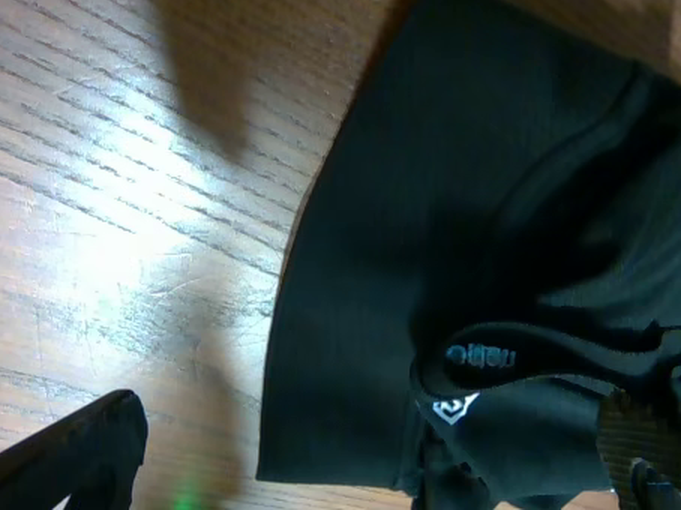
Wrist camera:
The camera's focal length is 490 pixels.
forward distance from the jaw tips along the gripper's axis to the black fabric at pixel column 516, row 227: 3in
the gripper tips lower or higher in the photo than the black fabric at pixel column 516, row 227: Lower
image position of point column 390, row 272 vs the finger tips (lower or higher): Higher
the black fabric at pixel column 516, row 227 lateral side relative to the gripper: Right
